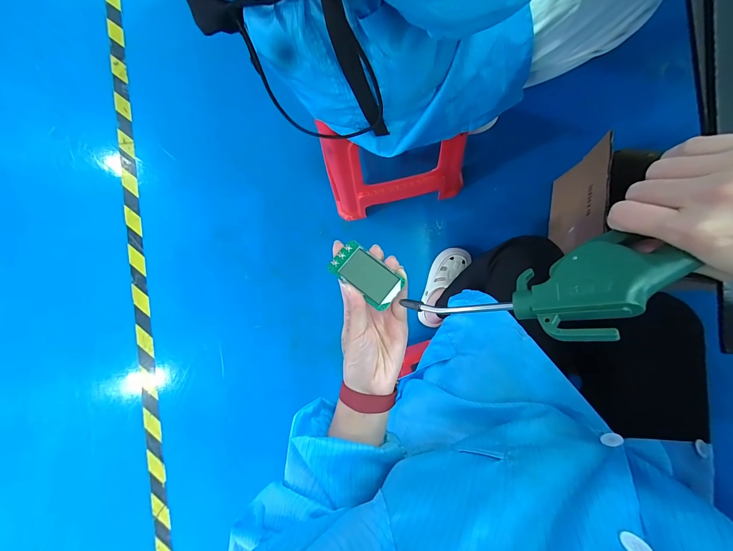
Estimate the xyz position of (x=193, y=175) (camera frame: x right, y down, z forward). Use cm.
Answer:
(-59.4, -34.3, 106.1)

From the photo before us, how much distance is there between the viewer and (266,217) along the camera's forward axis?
1.019 metres

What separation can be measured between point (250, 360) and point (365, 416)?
863 mm

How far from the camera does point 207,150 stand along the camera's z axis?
1.053 m

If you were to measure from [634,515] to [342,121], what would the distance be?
1.883ft

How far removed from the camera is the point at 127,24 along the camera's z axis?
3.854 ft

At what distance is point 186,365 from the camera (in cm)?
105.9

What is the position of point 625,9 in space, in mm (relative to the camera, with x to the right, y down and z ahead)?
(351, -361, 419)

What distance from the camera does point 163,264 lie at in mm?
1091

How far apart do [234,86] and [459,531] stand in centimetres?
124.6

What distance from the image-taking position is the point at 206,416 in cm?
106.8

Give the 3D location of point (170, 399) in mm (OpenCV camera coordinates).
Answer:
(-674, 425, 1060)

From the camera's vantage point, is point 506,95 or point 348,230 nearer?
point 506,95

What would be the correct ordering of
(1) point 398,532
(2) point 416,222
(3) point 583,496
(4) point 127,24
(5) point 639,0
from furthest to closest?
(4) point 127,24
(2) point 416,222
(5) point 639,0
(3) point 583,496
(1) point 398,532

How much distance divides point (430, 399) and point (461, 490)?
196 mm

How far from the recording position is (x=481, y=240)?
1.035 m

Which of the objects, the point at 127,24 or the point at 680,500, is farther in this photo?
the point at 127,24

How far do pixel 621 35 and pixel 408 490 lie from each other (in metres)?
0.645

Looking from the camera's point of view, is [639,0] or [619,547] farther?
[639,0]

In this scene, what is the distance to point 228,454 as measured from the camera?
1063 mm

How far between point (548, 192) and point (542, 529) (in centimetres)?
97.3

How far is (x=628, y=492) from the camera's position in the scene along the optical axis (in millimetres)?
249

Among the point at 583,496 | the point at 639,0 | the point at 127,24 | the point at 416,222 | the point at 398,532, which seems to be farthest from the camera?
the point at 127,24
